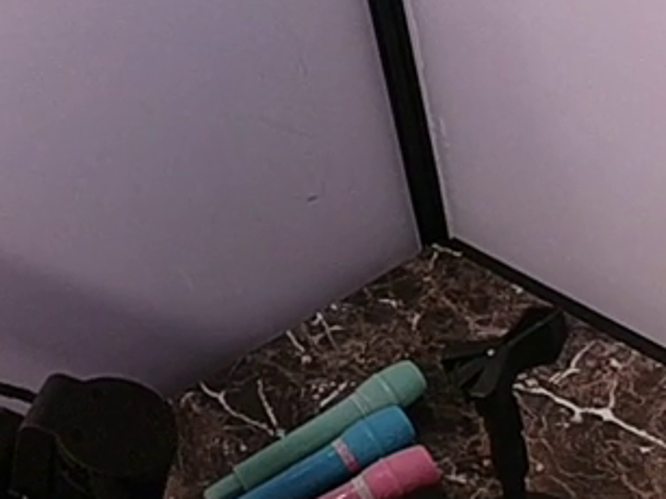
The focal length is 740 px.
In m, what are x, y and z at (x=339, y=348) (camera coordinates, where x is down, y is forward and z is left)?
(0.109, 0.822, -0.007)

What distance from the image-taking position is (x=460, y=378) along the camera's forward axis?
0.426 metres

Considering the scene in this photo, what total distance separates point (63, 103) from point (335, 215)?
0.367 m

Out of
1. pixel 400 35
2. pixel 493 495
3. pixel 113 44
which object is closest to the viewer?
pixel 493 495

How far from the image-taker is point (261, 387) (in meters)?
0.800

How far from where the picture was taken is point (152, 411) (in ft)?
1.111

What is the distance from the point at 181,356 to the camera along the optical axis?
2.881 ft

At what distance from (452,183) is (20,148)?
20.51 inches

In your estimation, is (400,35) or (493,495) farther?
(400,35)

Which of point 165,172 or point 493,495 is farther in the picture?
point 165,172

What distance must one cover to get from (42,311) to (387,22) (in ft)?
1.673

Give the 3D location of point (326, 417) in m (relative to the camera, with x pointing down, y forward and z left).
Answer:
(0.157, 0.685, 0.007)

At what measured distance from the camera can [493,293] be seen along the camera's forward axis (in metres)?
0.838

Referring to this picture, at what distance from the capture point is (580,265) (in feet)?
2.559

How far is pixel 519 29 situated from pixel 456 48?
0.113 meters

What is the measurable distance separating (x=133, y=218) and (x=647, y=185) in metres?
0.524

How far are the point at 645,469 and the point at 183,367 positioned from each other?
21.38 inches

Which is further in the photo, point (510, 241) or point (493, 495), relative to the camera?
point (510, 241)

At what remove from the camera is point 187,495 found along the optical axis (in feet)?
2.255

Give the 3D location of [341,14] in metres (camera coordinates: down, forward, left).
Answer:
(-0.270, 0.826, -0.008)

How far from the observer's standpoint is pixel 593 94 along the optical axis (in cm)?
64.1

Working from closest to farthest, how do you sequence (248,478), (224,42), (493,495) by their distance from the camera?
(493,495), (248,478), (224,42)

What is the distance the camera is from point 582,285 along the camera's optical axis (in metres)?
0.791
